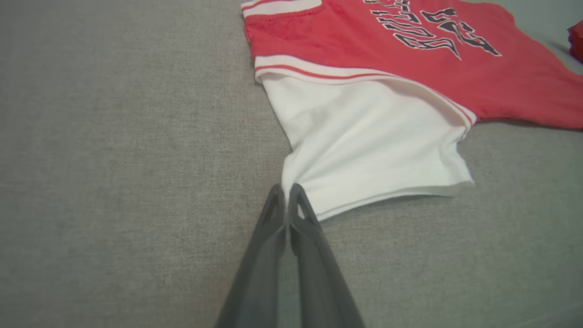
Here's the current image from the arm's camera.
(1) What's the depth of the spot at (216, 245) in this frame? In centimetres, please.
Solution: around 10.1 centimetres
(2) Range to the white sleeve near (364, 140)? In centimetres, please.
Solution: around 13.4 centimetres
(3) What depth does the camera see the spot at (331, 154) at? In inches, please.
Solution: around 5.0 inches
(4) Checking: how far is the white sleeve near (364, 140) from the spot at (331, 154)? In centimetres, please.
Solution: around 2.4 centimetres
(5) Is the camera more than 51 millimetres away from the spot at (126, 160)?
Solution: yes
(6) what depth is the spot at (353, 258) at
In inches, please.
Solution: around 4.3 inches
